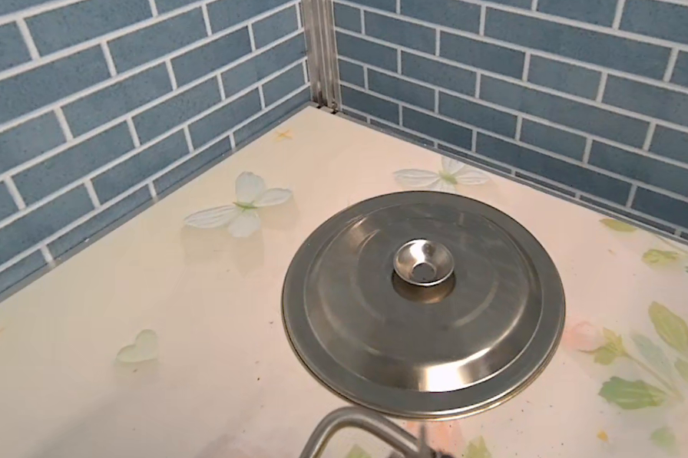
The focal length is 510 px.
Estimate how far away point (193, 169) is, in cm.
64.0
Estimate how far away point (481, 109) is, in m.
0.67
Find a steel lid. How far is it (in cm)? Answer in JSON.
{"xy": [423, 290], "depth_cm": 46.4}
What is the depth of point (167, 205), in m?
0.57
